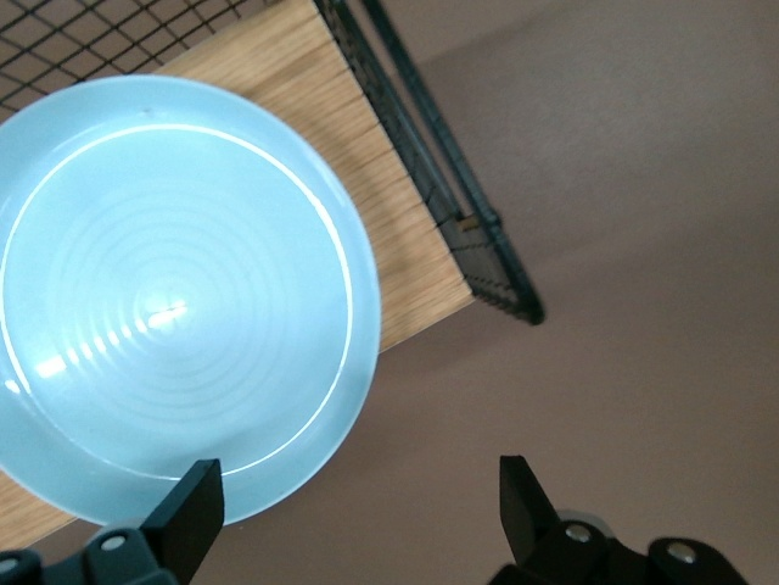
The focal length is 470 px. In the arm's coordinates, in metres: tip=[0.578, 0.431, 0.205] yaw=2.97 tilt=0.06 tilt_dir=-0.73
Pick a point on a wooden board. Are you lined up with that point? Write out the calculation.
Wooden board: at (276, 57)
Going straight down, the gripper lands at: (389, 348)
Error right in the image ≈ -0.038 m
Error up in the image ≈ 0.156 m
Image right, in the arm's axes = (cos(yaw), sin(yaw)) = (cos(2.97), sin(2.97)) = (-0.985, 0.171)
Image up, in the arm's axes = (-sin(yaw), cos(yaw)) = (-0.171, -0.985)
Move = error right × image right + error up × image up = -0.038 × (-0.985, 0.171) + 0.156 × (-0.171, -0.985) = (0.011, -0.160) m
Target = tip + move = (0.578, 0.431) + (0.011, -0.160) = (0.589, 0.271) m
Distance to move = √(0.011² + (-0.160)²) = 0.160 m
Lined up (within 0.02 m)? 0.160 ≥ 0.02, so no
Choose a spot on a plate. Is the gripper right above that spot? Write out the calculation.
Plate: at (190, 304)
Going straight down, the gripper lands at: (389, 348)
Error right in the image ≈ -0.078 m
Error up in the image ≈ 0.052 m
Image right, in the arm's axes = (cos(yaw), sin(yaw)) = (cos(2.97), sin(2.97)) = (-0.985, 0.171)
Image up, in the arm's axes = (-sin(yaw), cos(yaw)) = (-0.171, -0.985)
Move = error right × image right + error up × image up = -0.078 × (-0.985, 0.171) + 0.052 × (-0.171, -0.985) = (0.068, -0.065) m
Target = tip + move = (0.578, 0.431) + (0.068, -0.065) = (0.646, 0.366) m
Distance to move = √(0.068² + (-0.065)²) = 0.094 m
Lined up (within 0.02 m)? 0.094 ≥ 0.02, so no
